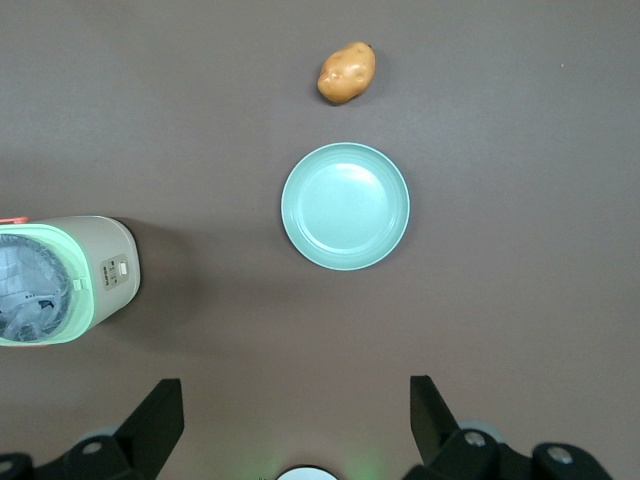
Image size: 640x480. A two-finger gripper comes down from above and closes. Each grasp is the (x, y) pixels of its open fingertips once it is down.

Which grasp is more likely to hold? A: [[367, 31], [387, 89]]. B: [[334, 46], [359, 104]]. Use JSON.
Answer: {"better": "B", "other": "slips"}

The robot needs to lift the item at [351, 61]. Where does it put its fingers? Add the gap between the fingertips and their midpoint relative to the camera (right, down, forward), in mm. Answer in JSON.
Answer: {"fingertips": [[334, 48], [359, 102]], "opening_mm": 85, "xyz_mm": [33, -242, 563]}

